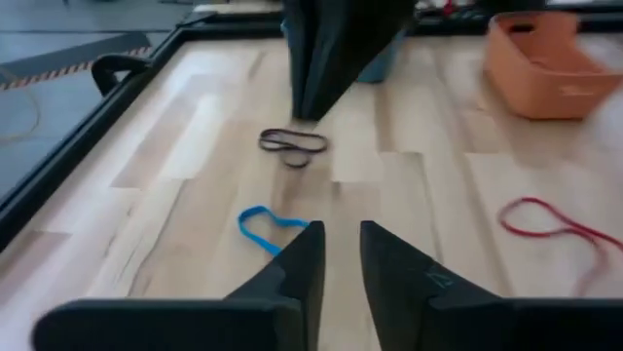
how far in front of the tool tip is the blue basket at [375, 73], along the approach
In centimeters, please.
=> 32.5
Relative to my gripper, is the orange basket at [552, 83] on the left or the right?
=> right
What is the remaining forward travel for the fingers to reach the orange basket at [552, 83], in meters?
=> 0.222
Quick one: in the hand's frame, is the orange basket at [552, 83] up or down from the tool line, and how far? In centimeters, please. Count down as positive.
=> -3.9
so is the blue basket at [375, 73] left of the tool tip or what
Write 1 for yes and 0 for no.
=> 0
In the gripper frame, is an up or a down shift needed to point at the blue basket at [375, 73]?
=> up
